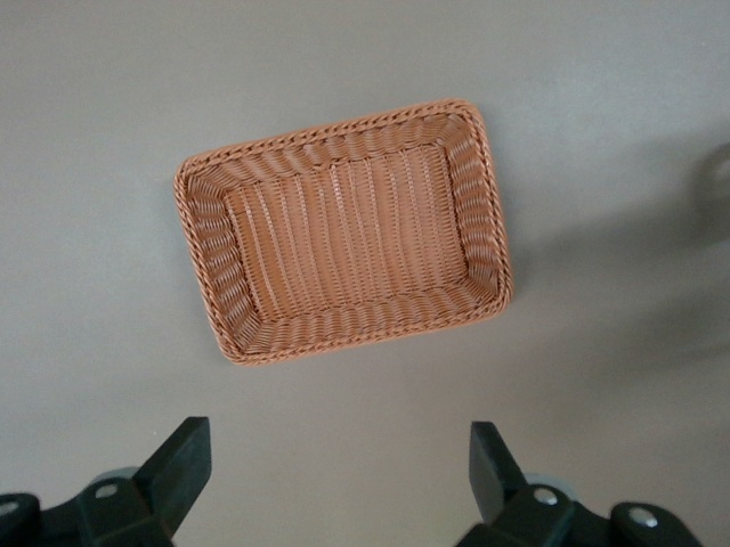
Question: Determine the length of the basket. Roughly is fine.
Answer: 345 mm

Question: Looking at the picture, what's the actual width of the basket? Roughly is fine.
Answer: 246 mm

